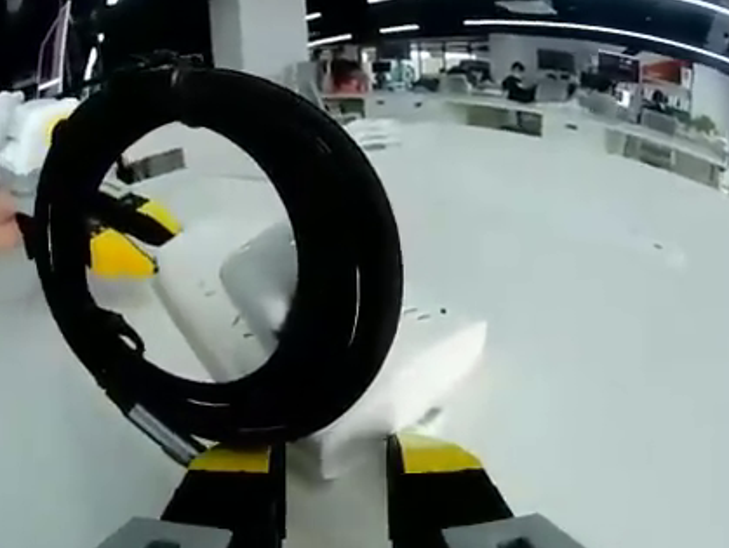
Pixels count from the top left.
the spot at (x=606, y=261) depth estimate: 26.0 centimeters
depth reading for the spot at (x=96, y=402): 13.4 centimeters
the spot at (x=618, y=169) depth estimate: 58.6 centimeters
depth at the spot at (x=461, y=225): 31.9 centimeters
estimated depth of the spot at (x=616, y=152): 186.8 centimeters
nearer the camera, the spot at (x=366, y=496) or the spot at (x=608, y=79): the spot at (x=366, y=496)
